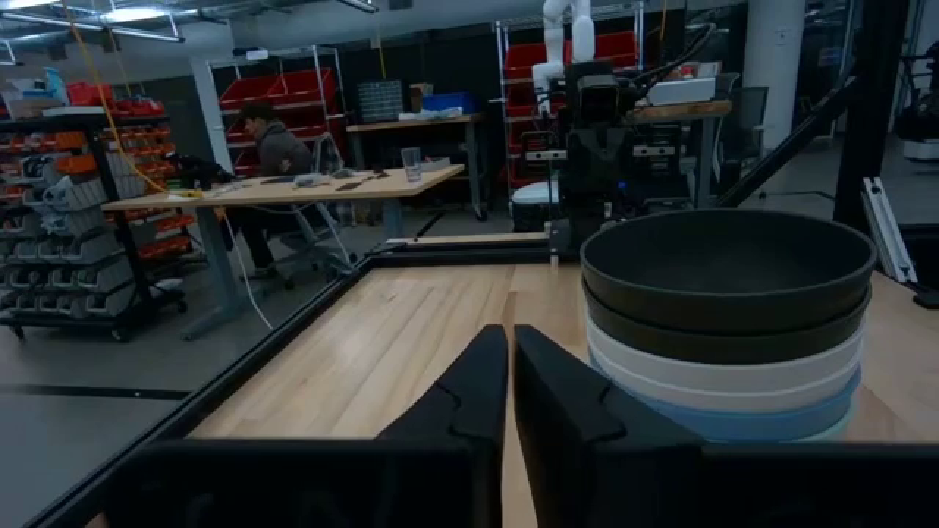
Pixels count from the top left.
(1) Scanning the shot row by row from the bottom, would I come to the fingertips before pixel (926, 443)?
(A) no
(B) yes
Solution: A
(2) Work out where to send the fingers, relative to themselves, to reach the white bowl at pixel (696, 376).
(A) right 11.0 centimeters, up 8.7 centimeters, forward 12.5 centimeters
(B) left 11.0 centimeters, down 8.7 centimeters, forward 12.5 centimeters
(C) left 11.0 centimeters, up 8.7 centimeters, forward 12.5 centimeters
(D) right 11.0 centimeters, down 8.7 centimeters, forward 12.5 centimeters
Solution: D
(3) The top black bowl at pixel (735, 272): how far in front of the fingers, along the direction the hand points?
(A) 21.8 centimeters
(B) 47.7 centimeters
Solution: A
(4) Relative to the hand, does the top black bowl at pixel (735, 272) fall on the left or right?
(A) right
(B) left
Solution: A
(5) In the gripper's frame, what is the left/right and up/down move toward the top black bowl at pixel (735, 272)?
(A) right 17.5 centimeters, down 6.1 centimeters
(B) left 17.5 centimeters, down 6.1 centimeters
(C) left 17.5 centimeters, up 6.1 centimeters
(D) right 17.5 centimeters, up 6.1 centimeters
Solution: A
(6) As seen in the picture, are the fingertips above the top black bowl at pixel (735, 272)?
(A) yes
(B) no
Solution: B
